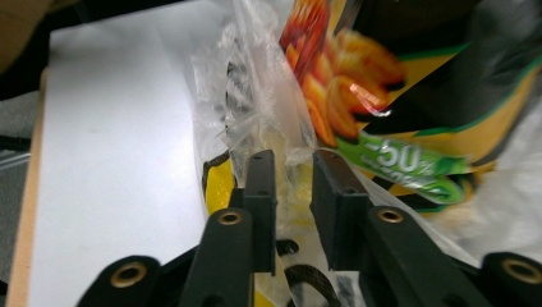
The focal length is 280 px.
In three-dimensional space, how far apart are the point at (453, 42) and the point at (281, 40)?
roughly 9.0 cm
the depth at the point at (281, 40)?
roughly 15.2 cm
The point at (28, 188) is it farther from camera than the point at (490, 77)? Answer yes or no.
yes
distance camera the point at (290, 88)
roughly 13.0 cm
How far does the camera sit from the point at (453, 42)?
roughly 8.1 cm
